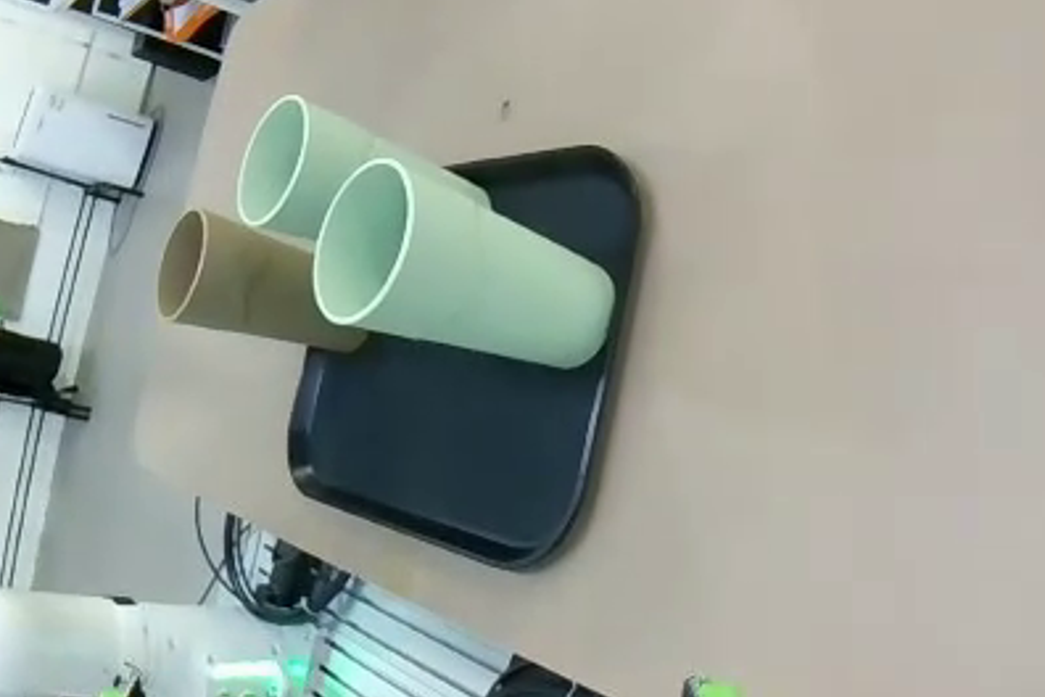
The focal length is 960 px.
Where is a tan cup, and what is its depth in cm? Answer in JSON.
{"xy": [233, 278], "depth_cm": 65.9}
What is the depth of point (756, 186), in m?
0.47
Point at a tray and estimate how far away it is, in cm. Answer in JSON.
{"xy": [460, 450], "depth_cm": 63.1}
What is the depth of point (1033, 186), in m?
0.35
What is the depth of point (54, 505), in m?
4.26
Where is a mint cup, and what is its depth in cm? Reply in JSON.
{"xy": [420, 265], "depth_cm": 44.6}
